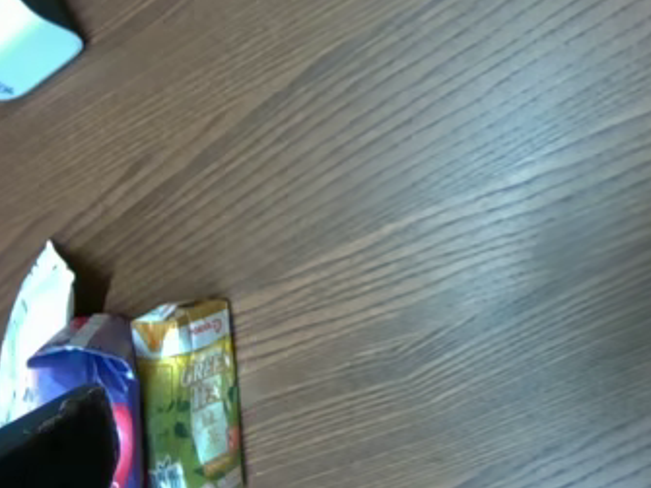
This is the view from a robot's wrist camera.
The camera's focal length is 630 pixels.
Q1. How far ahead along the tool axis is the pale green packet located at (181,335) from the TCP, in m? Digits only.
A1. 0.242

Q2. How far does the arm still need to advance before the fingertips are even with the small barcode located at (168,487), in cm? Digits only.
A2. 19.7

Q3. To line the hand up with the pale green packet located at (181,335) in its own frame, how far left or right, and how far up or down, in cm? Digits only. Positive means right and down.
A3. (-14.0, 17.1)

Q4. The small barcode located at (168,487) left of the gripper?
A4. yes

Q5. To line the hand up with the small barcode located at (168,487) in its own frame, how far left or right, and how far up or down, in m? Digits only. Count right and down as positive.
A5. (-0.145, 0.249)

